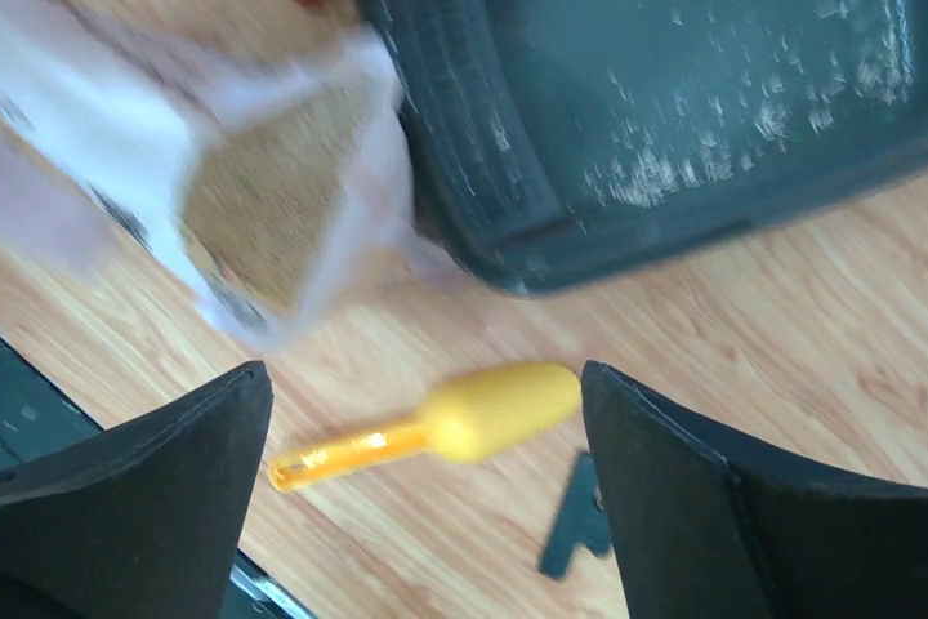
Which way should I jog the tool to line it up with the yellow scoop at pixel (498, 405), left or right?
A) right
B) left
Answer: A)
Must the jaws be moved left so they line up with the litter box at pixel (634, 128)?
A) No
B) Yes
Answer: A)
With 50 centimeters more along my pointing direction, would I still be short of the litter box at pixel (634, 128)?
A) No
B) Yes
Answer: A)
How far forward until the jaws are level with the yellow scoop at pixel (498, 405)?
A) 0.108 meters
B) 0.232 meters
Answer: A)
